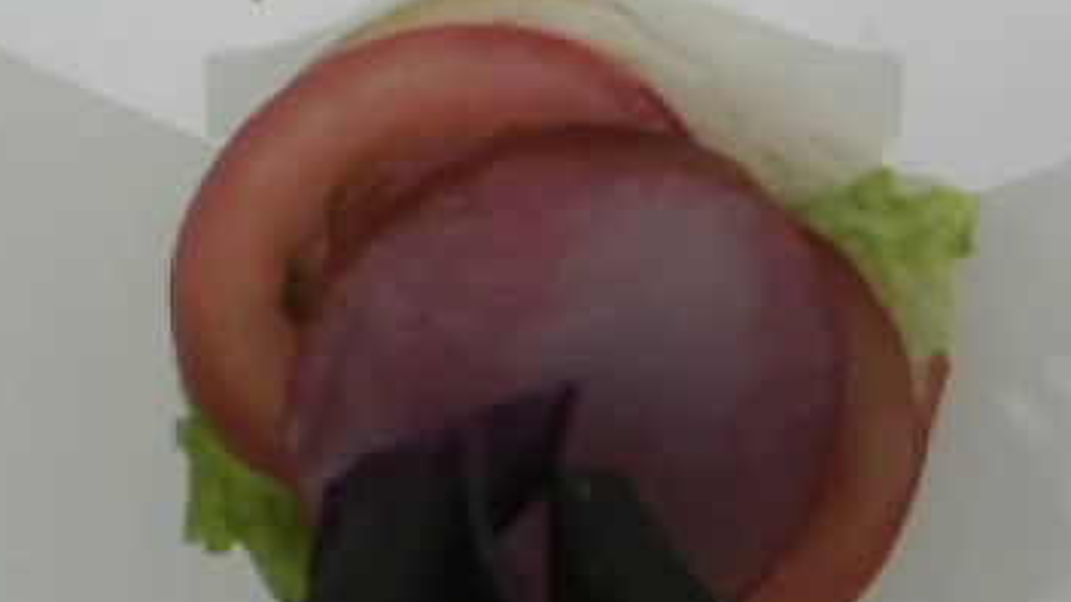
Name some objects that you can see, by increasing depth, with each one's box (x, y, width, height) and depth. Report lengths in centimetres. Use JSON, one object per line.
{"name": "ham slice", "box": [289, 128, 557, 474], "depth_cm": 15.9}
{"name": "reddish brown object", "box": [170, 24, 512, 453], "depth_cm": 16.6}
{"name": "green lettuce leaf", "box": [797, 167, 183, 195], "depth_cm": 17.2}

